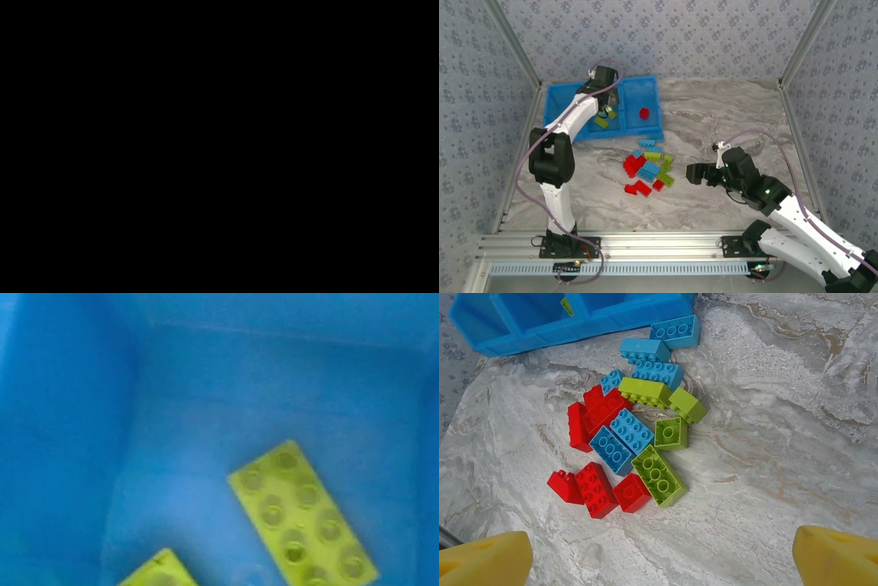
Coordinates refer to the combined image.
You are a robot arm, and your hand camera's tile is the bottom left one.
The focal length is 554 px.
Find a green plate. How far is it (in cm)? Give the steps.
Location: (303, 521)
Edge pixels: (268, 549), (337, 506)
Size in pixels = √((337 − 268)² + (549 − 506)²) = 81 px
Actual size ≈ 3.2 cm
Distance from the camera = focal length × actual size ÷ size in pixels = 554 × 3.2 ÷ 81 = 21.9 cm
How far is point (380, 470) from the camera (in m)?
0.233
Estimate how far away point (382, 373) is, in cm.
24.4
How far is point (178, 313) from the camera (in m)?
0.243
